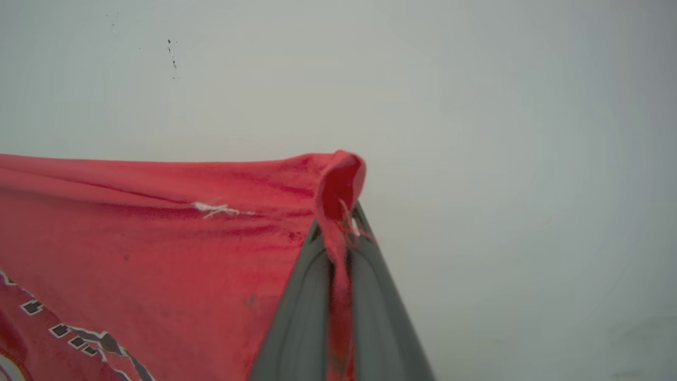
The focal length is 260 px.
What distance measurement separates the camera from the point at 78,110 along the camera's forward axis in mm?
388

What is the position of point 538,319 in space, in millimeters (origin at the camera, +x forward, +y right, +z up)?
(385, 313, -204)

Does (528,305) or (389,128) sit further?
(528,305)

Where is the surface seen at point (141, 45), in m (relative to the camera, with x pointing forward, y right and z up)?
(0.369, -0.291, 0.213)

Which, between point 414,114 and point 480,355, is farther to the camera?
point 480,355

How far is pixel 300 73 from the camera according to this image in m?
0.35

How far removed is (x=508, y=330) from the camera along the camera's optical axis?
401 millimetres

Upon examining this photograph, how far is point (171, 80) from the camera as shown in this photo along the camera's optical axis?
0.37 meters

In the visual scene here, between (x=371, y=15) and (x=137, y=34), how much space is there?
34.2cm

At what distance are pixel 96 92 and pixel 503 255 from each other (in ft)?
2.16

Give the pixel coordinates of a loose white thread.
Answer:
(219,209)

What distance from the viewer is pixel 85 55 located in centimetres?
38.3

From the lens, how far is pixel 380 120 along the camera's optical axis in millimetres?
326

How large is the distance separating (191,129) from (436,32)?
0.36 metres

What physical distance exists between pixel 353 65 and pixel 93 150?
42.4cm

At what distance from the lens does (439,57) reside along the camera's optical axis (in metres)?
0.32

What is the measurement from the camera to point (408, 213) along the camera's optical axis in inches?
13.94
